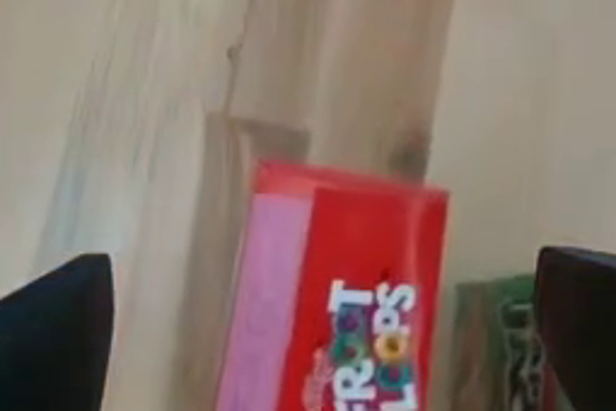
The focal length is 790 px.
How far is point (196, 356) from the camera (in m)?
0.274
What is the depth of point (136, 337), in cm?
27.5
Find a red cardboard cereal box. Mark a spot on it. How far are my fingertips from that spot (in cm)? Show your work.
Where the fingertips would meet: at (324, 289), depth ≈ 11.0 cm
Red cardboard cereal box: at (322, 390), depth ≈ 15.5 cm
Ahead = object depth − fingertip depth = 15.5 − 11.0 = 4.5 cm
Right of the fingertips ≈ 0.4 cm
Down from the fingertips ≈ 2.8 cm
Total distance = √(ahead² + right² + down²) = √(4.5² + 0.4² + 2.8²) = 5.3 cm
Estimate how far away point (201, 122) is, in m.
0.291
